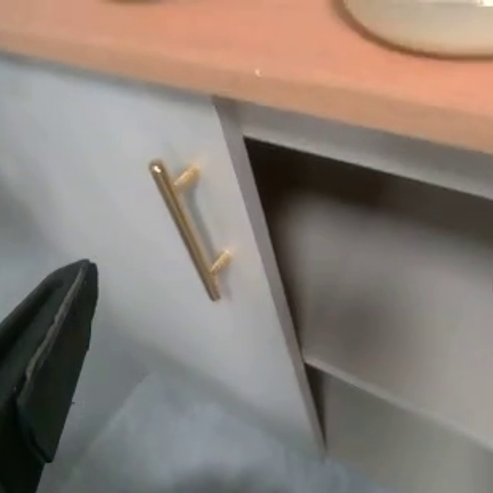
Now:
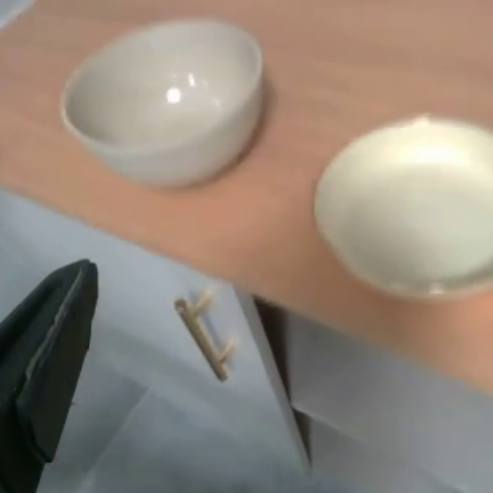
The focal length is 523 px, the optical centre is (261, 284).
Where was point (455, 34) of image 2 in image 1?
out of view
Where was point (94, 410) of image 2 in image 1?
[91, 393]
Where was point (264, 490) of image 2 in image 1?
[271, 486]
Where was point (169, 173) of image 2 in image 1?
out of view
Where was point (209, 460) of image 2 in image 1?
[213, 452]
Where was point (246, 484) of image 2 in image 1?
[252, 478]
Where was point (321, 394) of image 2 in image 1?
[336, 346]
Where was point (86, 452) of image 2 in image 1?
[81, 439]
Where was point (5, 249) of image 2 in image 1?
out of view
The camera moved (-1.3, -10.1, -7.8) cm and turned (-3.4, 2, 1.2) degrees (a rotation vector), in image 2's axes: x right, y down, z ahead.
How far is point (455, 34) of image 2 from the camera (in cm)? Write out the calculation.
Match in image 1: out of view, so can't triangulate
Estimated depth ≈ 43.9 cm
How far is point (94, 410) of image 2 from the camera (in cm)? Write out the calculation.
Match in image 1: (91, 393)
Lens distortion: small
Without the rotation = (91, 393) rotated by (3.4, -2, -1.2) degrees = (75, 366)
Parallax in y = 366 - 410 = -44 px
Pixels from centre = 366 - 284 = 82 px
Depth = (focal length * move down - pixels from centre * move ahead) / parallax = (523 * (-10.1) - 82 * (-7.8)) / (-44) = (-5282.3 - (-639.6)) / (-44) = -4642.7 / (-44) = 105.5 cm
